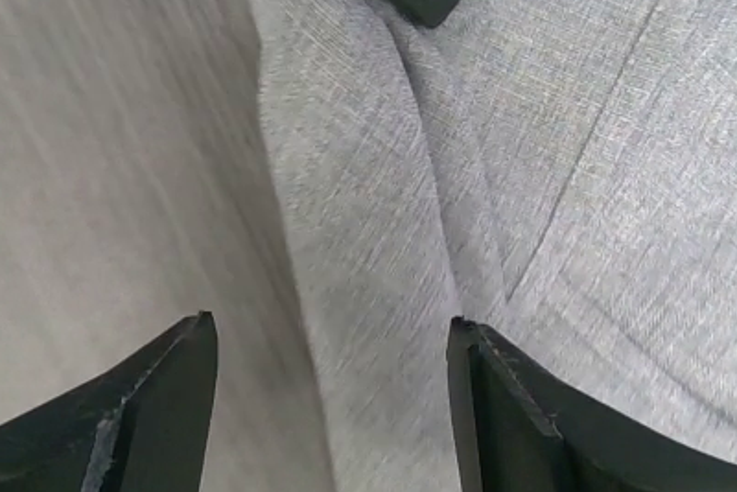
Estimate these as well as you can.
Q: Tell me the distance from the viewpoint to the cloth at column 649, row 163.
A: roughly 213 millimeters
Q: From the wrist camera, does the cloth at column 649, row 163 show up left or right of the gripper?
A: right
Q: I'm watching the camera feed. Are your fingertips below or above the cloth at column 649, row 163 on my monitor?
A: below
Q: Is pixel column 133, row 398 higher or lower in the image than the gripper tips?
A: lower
